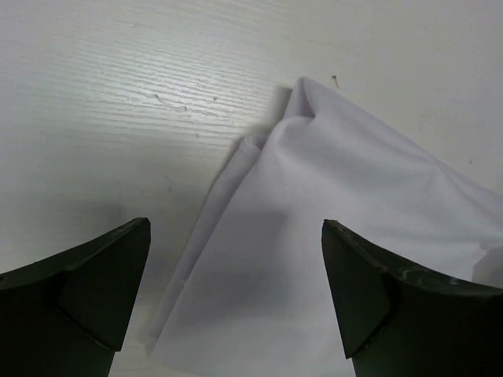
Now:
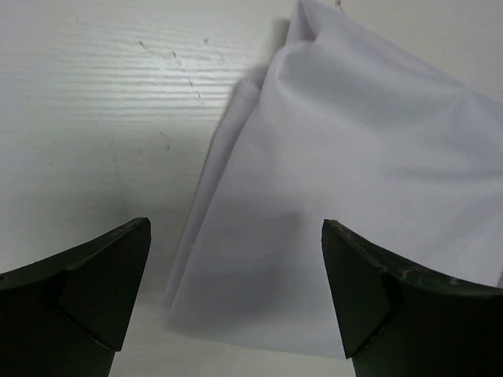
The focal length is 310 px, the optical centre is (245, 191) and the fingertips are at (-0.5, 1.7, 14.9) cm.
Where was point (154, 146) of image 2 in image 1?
[157, 187]
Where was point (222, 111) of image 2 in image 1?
[222, 162]
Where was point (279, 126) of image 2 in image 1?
[274, 182]
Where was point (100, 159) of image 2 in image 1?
[106, 194]
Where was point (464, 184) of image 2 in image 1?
[433, 244]
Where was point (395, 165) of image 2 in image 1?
[373, 224]
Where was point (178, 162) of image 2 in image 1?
[177, 204]
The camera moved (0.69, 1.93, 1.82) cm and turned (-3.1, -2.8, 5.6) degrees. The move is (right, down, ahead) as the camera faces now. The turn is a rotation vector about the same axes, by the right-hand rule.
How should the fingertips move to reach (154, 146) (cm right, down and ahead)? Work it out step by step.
Same point in image 1: (157, 187)
Lens distortion: small
With the camera's turn undone = (157, 187) rotated by (3.1, 2.8, -5.6) degrees = (172, 178)
Disparity in y = 178 − 146 = 32 px
Pixels from centre = 178 − 191 = -13 px
Depth = (focal length × move down − pixels from centre × move ahead) ÷ disparity = (310 × 1.93 − (-13) × 1.82) ÷ 32 = (598.3 − (-23.66)) ÷ 32 = 621.96 ÷ 32 = 19.4 cm
Right of the camera = (x − centre x) × depth ÷ focal length = (154 − 245) × 19.4 ÷ 310 = -5.7 cm
Down from the camera = (y − centre y) × depth ÷ focal length = (146 − 191) × 19.4 ÷ 310 = -2.8 cm
From the fingertips = (right, down, depth) − fingertips = (-5.7, -2.8, 19.4) − (-0.5, 1.7, 14.9) = (-5.2, -4.5, 4.5) cm
Between the fingers? no
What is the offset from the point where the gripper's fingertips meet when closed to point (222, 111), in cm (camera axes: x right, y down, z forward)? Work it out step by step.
Same point in image 1: (222, 162)
Lens distortion: small
With the camera's turn undone = (222, 162) rotated by (3.1, 2.8, -5.6) degrees = (234, 147)
Disparity in y = 147 − 111 = 36 px
Pixels from centre = 147 − 191 = -44 px
Depth = (focal length × move down − pixels from centre × move ahead) ÷ disparity = (310 × 1.93 − (-44) × 1.82) ÷ 36 = (598.3 − (-80.08)) ÷ 36 = 678.38 ÷ 36 = 18.8 cm
Right of the camera = (x − centre x) × depth ÷ focal length = (222 − 245) × 18.8 ÷ 310 = -1.4 cm
Down from the camera = (y − centre y) × depth ÷ focal length = (111 − 191) × 18.8 ÷ 310 = -4.9 cm
From the fingertips = (right, down, depth) − fingertips = (-1.4, -4.9, 18.8) − (-0.5, 1.7, 14.9) = (-0.9, -6.6, 3.9) cm
Between the fingers? no
